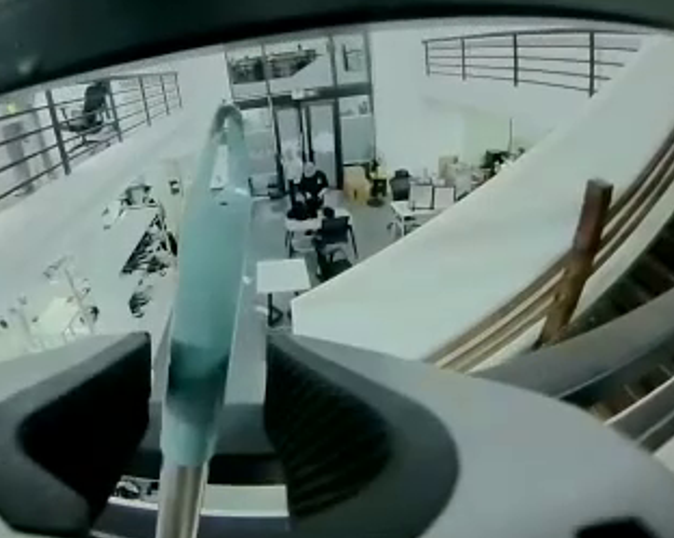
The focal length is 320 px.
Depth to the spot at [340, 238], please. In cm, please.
519.7 cm.
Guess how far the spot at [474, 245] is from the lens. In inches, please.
76.7 in.
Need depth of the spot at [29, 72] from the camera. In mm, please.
39 mm.
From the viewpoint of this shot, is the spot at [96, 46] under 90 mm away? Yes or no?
Yes.
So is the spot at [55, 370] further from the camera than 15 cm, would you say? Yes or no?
No.
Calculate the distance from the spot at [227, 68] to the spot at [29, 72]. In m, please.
6.589 m.
